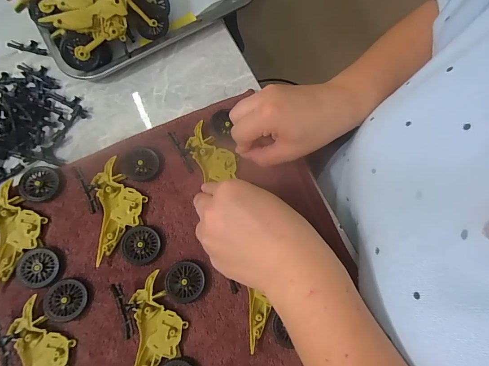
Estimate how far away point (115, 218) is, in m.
0.30
